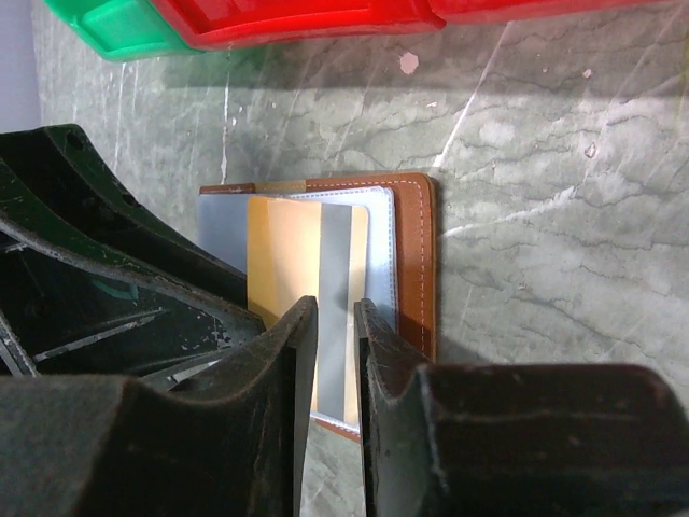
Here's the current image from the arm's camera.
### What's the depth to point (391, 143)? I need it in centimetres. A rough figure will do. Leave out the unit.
14

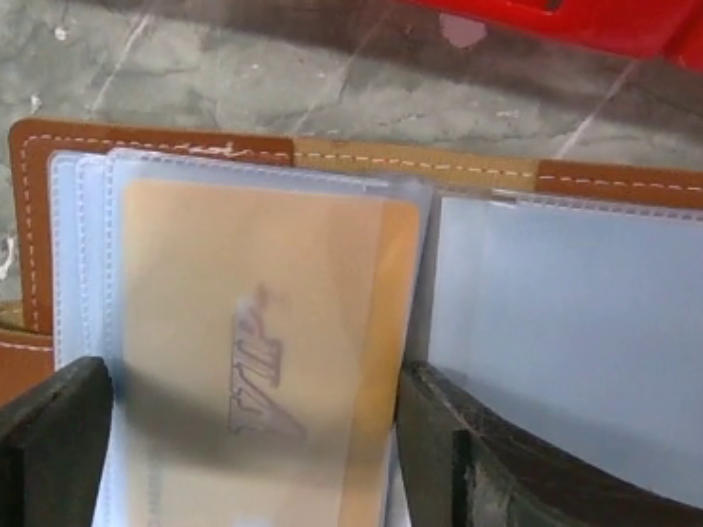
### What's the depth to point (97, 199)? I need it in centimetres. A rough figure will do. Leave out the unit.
14

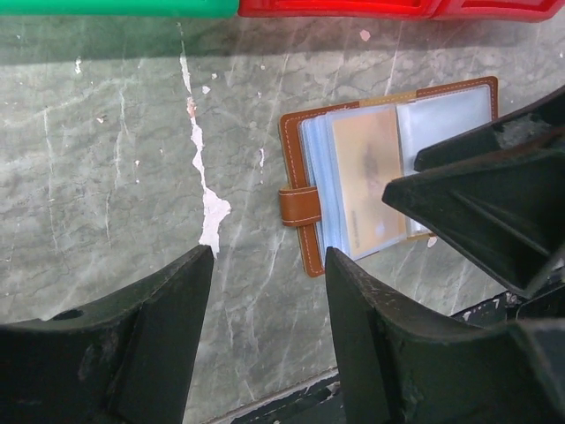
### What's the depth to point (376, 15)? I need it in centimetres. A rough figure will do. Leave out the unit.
19

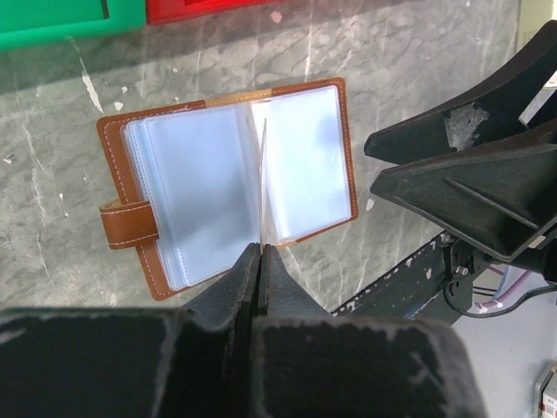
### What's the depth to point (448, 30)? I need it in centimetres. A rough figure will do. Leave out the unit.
31

